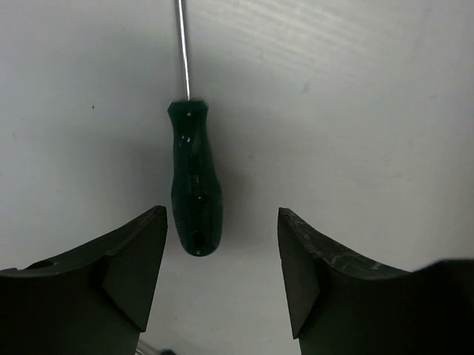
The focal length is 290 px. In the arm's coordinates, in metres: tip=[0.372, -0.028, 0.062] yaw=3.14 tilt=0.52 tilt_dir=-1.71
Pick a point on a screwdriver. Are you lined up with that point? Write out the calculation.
Screwdriver: at (194, 181)
Going straight down, the gripper lands at: (219, 192)
Error right in the picture ≈ -0.014 m
Error up in the picture ≈ 0.010 m
Picture right, in the arm's axes = (cos(yaw), sin(yaw)) = (cos(3.14), sin(3.14)) = (-1.000, 0.002)
Picture up, in the arm's axes = (-sin(yaw), cos(yaw)) = (-0.002, -1.000)
Move = error right × picture right + error up × picture up = -0.014 × (-1.000, 0.002) + 0.010 × (-0.002, -1.000) = (0.014, -0.010) m
New position = tip + move = (0.372, -0.028) + (0.014, -0.010) = (0.386, -0.038) m
Distance to move = √(0.014² + (-0.010)²) = 0.017 m
Lined up (within 0.02 m)? 0.017 < 0.02, so yes
